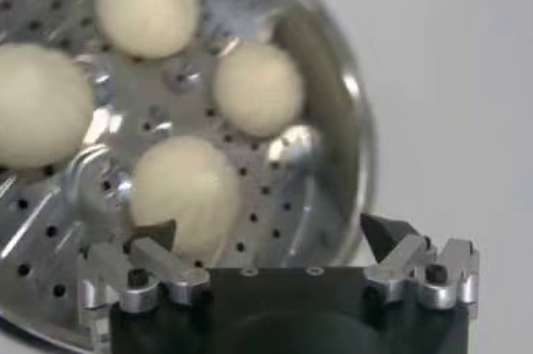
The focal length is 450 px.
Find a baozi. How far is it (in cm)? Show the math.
Pixel: (184, 191)
Endpoints: (141, 159), (231, 226)
Span in pixels = sqrt((231 - 141)**2 + (226 - 159)**2) = 112 px
True span ~ 7.2 cm
Distance = focal length * true span / span in pixels = 450 * 7.2 / 112 = 28.9 cm
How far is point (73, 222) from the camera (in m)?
0.275
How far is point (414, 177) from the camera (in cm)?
51.5
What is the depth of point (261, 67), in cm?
33.2
